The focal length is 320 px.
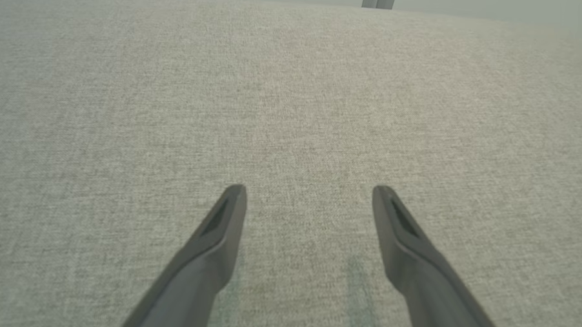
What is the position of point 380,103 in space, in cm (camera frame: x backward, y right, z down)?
(-18.7, 5.3, -3.6)

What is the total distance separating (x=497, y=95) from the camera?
8.16 inches

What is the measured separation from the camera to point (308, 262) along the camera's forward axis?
0.115 metres

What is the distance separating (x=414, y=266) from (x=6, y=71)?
234mm

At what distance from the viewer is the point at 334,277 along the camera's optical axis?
11.2 cm

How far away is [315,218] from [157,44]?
0.544 ft

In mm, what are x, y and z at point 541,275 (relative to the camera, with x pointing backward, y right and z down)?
(-119, 101, 45)

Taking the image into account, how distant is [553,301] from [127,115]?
20.5 centimetres

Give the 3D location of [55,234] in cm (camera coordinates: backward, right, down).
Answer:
(-11.3, -8.6, 2.6)

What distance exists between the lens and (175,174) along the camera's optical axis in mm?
137

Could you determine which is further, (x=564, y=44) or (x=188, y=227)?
(x=564, y=44)

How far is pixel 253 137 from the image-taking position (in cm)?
15.8

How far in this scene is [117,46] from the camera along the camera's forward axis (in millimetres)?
210

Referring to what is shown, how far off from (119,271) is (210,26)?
0.635 ft

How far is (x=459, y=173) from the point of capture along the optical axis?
0.503ft

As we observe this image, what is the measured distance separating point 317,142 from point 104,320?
11.2 centimetres

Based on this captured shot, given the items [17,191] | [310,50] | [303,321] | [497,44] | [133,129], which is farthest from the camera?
[497,44]

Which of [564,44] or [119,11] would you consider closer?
[119,11]

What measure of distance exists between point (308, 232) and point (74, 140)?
11.6 centimetres

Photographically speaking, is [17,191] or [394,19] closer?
[17,191]

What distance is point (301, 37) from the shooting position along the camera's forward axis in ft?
0.791

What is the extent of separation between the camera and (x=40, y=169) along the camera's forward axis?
13.3 centimetres

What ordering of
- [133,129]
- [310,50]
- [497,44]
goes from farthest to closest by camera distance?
1. [497,44]
2. [310,50]
3. [133,129]
